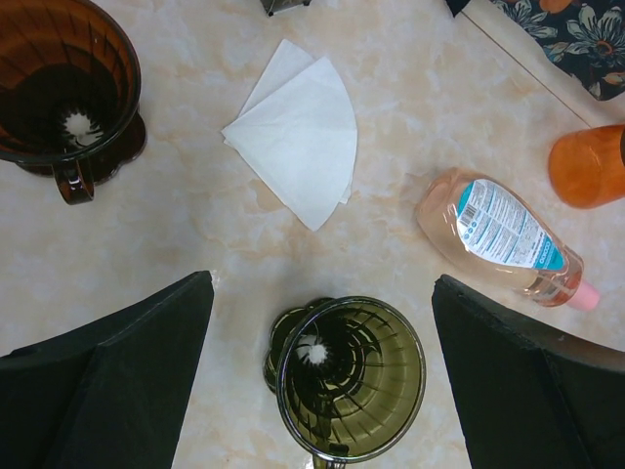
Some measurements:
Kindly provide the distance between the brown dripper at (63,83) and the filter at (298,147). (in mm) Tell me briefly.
Around 175mm.

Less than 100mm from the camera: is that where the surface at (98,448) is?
yes

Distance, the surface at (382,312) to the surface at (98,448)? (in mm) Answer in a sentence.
The distance is about 206mm.

